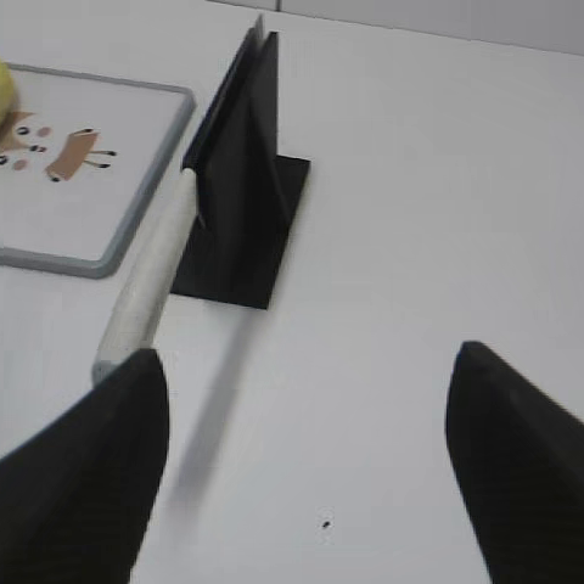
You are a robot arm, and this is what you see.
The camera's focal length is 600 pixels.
- What's the left-right separation from the fingertips to the knife handle?
A: left: 7.2 cm B: right: 7.2 cm
- A
- From fingertips to the stand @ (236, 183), what's the distance?
A: 57.7 cm B: 27.7 cm C: 120.3 cm D: 13.3 cm
- B
- tcp to the knife handle along the approach axis, how far
A: 14.5 cm B: 25.5 cm
- A
